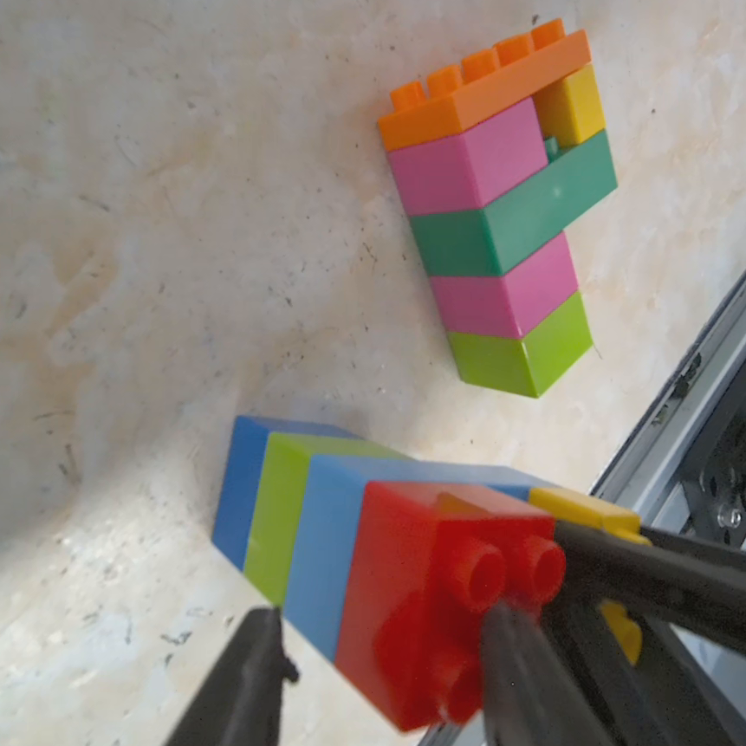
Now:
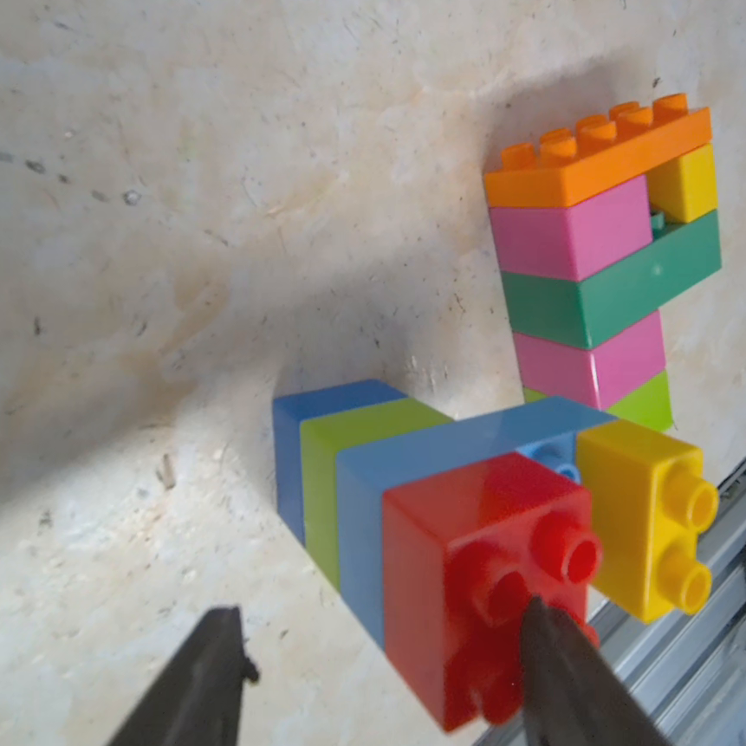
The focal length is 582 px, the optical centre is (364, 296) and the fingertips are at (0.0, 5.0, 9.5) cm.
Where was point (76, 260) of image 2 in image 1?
out of view
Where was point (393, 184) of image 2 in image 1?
[284, 133]
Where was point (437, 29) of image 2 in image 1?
out of view
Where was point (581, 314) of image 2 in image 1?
[490, 241]
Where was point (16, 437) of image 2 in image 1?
out of view
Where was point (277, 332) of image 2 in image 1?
[178, 299]
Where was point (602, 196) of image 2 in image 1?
[493, 119]
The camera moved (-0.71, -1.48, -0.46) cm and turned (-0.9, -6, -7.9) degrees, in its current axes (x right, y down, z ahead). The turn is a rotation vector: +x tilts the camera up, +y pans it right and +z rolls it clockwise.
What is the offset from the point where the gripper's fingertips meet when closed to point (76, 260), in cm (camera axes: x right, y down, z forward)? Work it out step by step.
Match in image 1: out of view, so can't triangulate
Depth ≈ 12.1 cm
Right of the camera = (x − centre x) × depth / focal length = (76 − 364) × 12.1 / 582 = -6.0 cm
Down from the camera = (y − centre y) × depth / focal length = (260 − 296) × 12.1 / 582 = -0.7 cm
From the fingertips = (right, down, depth) − fingertips = (-6.0, -0.7, 12.1) − (0.0, 5.0, 9.5) = (-6.0, -5.7, 2.6) cm
Would the fingertips close on that exact spot? no
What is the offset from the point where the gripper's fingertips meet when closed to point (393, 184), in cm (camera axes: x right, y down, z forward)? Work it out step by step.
Match in image 1: (284, 133)
Lens distortion: small
Corrected for the turn = (284, 133) rotated by (0.9, 6, 7.9) degrees = (369, 119)
Shift in y = 119 − 184 = -65 px
Pixels from centre = 119 − 296 = -177 px
Depth = (focal length × move down − pixels from centre × move ahead) / shift = (582 × (-1.48) − (-177) × (-0.46)) / (-65) = (-861.36 − 81.42) / (-65) = -942.78 / (-65) = 14.5 cm
Right of the camera ≈ 0.7 cm
Down from the camera ≈ -2.6 cm
From the fingertips = (right, down, depth) − fingertips = (0.7, -2.6, 14.5) − (0.0, 5.0, 9.5) = (0.7, -7.6, 5.0) cm
Would the fingertips close on that exact spot? no
